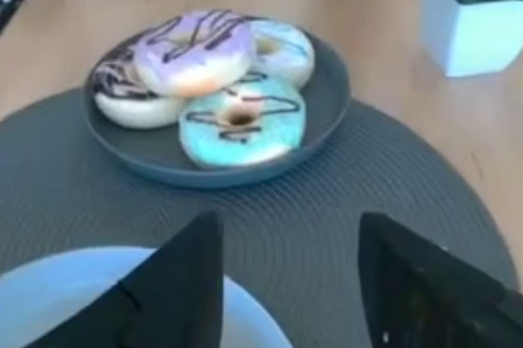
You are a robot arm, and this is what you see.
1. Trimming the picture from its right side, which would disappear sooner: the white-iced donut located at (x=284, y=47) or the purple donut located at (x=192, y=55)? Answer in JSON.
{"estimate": "the white-iced donut"}
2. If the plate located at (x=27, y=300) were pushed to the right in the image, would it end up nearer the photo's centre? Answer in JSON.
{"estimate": "yes"}
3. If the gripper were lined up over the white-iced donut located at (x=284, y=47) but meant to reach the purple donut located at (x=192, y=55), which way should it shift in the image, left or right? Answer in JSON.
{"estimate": "left"}
